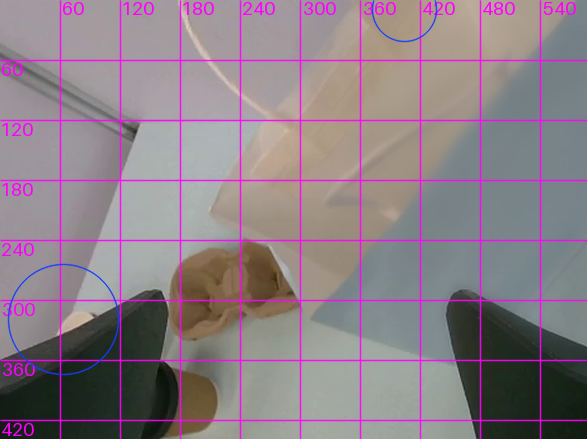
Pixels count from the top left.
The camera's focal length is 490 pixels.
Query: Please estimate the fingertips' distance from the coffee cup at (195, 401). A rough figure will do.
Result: 45 cm
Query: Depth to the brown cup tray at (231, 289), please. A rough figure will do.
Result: 57 cm
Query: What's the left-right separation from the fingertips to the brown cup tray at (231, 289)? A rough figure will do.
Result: left by 9 cm
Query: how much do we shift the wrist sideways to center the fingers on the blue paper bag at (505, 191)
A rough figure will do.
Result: right by 11 cm
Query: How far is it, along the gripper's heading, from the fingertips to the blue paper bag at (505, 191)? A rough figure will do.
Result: 11 cm
